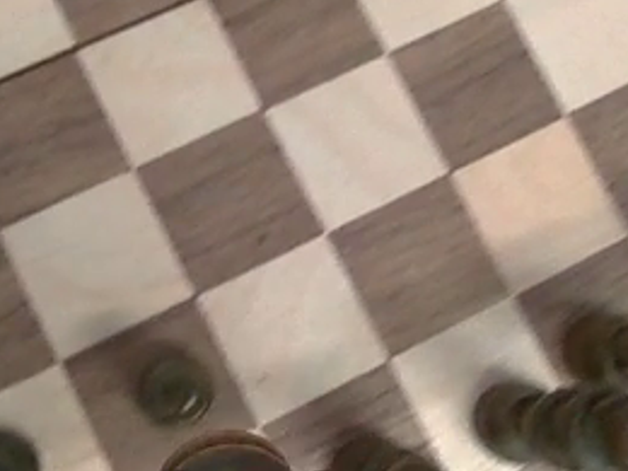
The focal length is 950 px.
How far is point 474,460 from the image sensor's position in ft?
0.660

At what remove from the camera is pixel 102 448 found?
7.43 inches

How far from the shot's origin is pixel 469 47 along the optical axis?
0.699ft

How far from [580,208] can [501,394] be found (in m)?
0.045

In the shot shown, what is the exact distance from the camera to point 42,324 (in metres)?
0.190

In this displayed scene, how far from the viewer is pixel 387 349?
0.201 m

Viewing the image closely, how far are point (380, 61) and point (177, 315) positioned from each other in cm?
7.1

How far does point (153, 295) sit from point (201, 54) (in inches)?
2.08

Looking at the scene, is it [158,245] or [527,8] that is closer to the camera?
[158,245]

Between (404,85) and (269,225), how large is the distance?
0.043m

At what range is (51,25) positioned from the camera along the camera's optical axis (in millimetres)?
198

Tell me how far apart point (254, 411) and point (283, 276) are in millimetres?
28

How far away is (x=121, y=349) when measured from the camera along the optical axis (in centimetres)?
19.2

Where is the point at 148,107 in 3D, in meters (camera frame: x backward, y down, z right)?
(-0.199, -0.027, -0.035)

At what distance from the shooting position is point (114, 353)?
19.1 cm

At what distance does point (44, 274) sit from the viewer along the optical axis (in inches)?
7.52

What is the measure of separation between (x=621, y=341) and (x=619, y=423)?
4.0 centimetres

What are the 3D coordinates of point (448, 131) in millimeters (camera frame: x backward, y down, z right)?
(-210, -23, 29)

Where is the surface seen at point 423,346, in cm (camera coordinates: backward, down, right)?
(-20.2, 2.3, 2.3)
